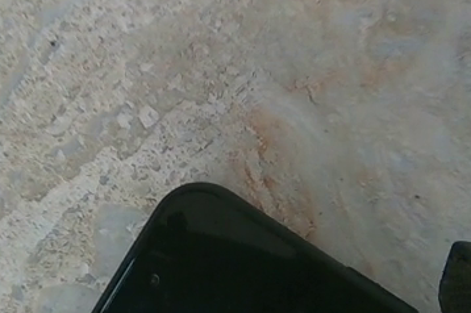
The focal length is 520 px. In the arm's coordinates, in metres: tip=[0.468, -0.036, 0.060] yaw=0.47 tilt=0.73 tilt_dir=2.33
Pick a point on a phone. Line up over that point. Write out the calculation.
Phone: pixel (220, 305)
Where the gripper would land: (228, 255)
Gap right in the picture: about -0.003 m
Gap up in the picture: about -0.012 m
Picture right, in the arm's axes = (cos(yaw), sin(yaw)) = (cos(0.47), sin(0.47)) = (0.892, 0.453)
Picture up, in the arm's axes = (-sin(yaw), cos(yaw)) = (-0.453, 0.892)
Move = gap right * picture right + gap up * picture up = -0.003 * (0.892, 0.453) + (-0.012) * (-0.453, 0.892) = (0.003, -0.012) m
Target = tip + move = (0.468, -0.036) + (0.003, -0.012) = (0.471, -0.048) m
Length of the move = sqrt(0.003^2 + (-0.012)^2) = 0.012 m
Already lined up (within 0.02 m)? 0.012 < 0.02, so yes
